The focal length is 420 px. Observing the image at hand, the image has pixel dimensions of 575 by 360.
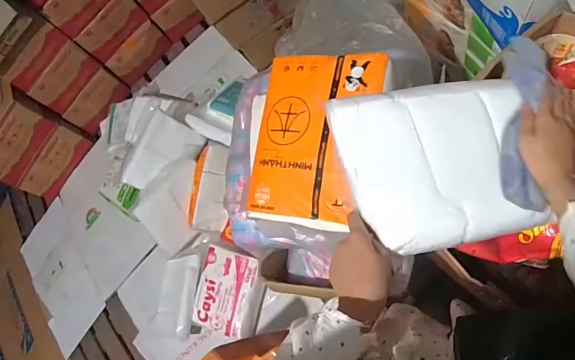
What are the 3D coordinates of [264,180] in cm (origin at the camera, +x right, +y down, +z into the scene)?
(-3.9, 0.1, 71.5)

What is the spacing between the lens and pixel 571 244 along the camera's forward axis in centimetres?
34.2

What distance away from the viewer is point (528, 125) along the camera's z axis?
0.428 metres

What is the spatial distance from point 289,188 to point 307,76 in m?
0.192

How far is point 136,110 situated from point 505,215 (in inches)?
61.03

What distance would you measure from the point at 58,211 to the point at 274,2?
153.2 cm

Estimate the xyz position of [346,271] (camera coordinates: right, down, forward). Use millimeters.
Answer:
(63, 98, 438)

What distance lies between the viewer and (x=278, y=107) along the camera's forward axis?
71.5cm

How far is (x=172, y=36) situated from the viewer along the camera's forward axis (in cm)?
200.4

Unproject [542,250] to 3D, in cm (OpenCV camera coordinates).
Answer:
(34.1, 9.0, 48.1)

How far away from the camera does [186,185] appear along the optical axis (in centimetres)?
146.3

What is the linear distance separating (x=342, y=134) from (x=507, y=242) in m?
0.272

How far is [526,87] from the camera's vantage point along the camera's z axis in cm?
45.8

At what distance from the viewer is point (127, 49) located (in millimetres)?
1859

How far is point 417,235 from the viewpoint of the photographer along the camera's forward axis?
458 millimetres

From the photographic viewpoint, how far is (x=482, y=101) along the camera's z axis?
47.7 cm

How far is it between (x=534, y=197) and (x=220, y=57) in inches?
64.95

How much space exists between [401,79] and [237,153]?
0.401 m
